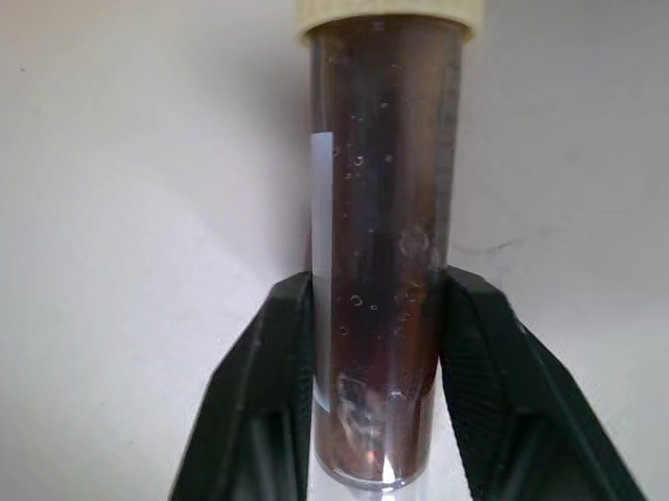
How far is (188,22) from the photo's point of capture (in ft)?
0.31

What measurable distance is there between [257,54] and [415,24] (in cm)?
4.5

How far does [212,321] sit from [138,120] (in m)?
0.05

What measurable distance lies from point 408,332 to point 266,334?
2.7cm

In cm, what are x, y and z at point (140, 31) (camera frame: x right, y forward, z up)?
(-4.4, 9.4, 5.1)

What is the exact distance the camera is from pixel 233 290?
10.9 centimetres

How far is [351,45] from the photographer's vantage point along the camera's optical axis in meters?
0.07

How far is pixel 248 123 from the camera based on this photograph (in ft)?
0.32

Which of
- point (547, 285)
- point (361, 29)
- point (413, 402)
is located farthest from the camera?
point (547, 285)

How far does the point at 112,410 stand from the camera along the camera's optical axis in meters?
0.12

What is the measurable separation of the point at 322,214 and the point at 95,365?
83 mm

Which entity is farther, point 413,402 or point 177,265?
point 177,265

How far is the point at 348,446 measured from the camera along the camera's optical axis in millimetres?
87

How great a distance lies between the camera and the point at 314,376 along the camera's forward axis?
0.286ft

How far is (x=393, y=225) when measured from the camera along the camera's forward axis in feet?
0.23

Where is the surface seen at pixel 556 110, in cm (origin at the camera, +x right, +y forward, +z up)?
(5.3, 9.5, 3.3)

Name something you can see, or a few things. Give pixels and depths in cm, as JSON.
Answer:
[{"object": "dark brown tube", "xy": [381, 209], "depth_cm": 7.1}]

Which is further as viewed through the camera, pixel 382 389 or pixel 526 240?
pixel 526 240
